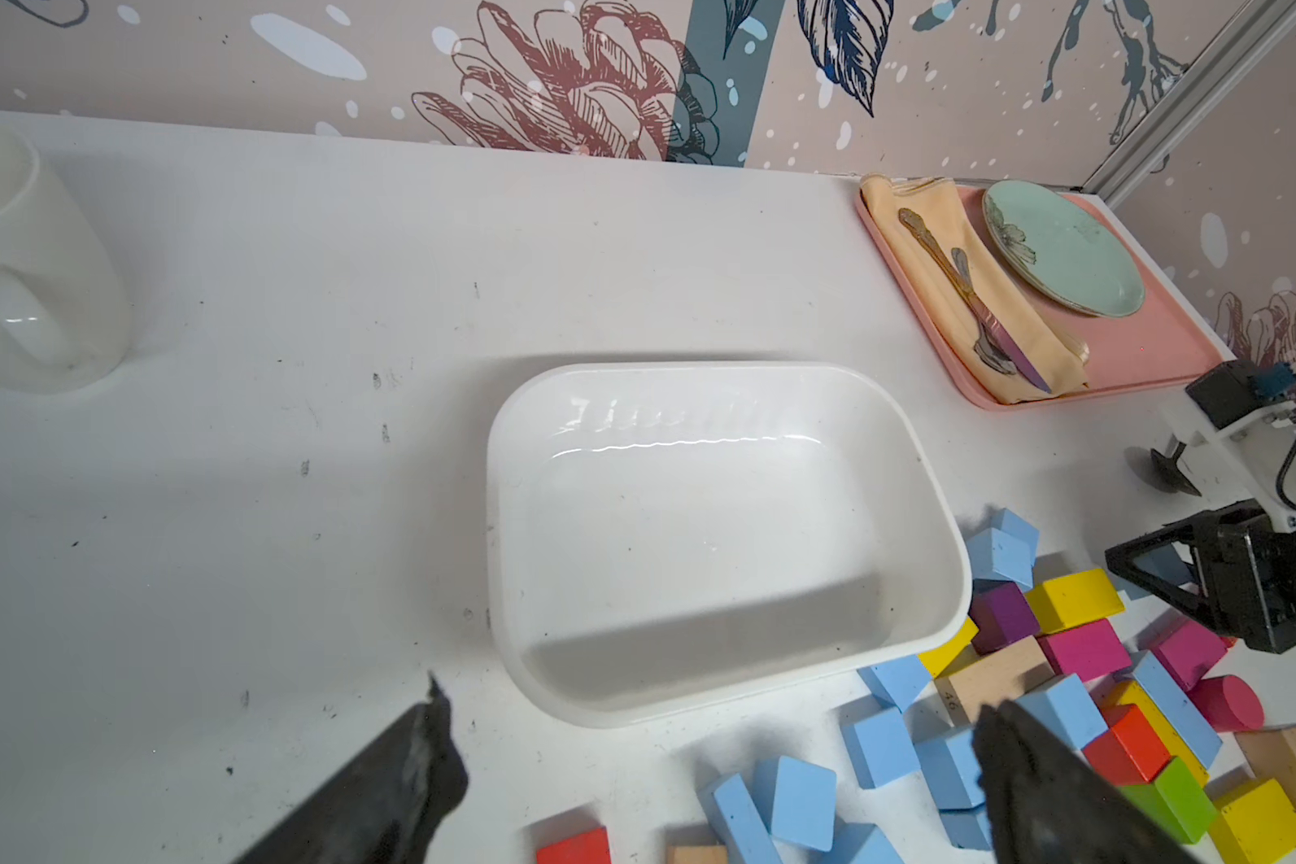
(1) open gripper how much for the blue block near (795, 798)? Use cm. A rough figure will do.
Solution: roughly 4 centimeters
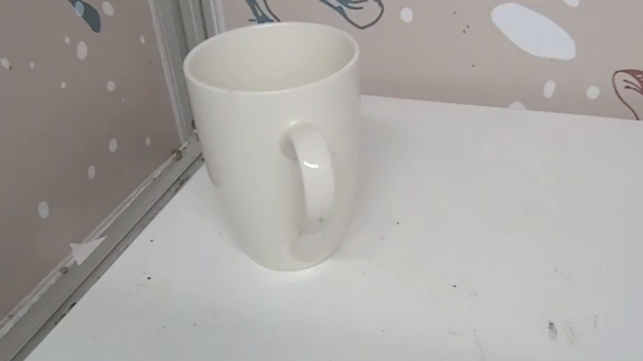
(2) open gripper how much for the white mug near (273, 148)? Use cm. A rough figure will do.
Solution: roughly 7 centimeters
